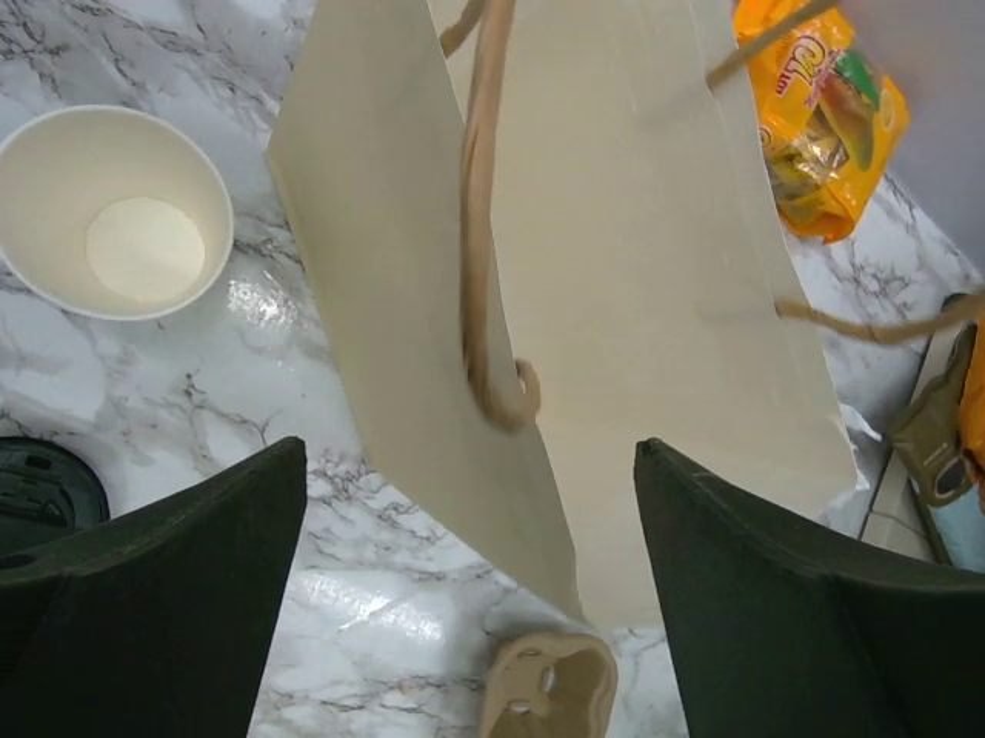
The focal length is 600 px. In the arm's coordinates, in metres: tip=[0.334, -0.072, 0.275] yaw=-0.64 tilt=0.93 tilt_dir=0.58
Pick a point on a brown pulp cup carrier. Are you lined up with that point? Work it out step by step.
Brown pulp cup carrier: pixel (551, 680)
Going straight down, the gripper lands at: (314, 395)
Error right in the picture ≈ 0.176 m
Error up in the picture ≈ -0.228 m
Picture right, in the arm's axes = (cos(yaw), sin(yaw)) = (cos(-0.64), sin(-0.64)) = (0.802, -0.597)
Picture up, in the arm's axes = (-sin(yaw), cos(yaw)) = (0.597, 0.802)
Move = error right × picture right + error up × picture up = 0.176 × (0.802, -0.597) + (-0.228) × (0.597, 0.802) = (0.005, -0.288) m
New position = tip + move = (0.334, -0.072) + (0.005, -0.288) = (0.339, -0.360) m
Length of the move = √(0.005² + (-0.288)²) = 0.288 m
Lined up (within 0.02 m)? 0.288 ≥ 0.02, so no
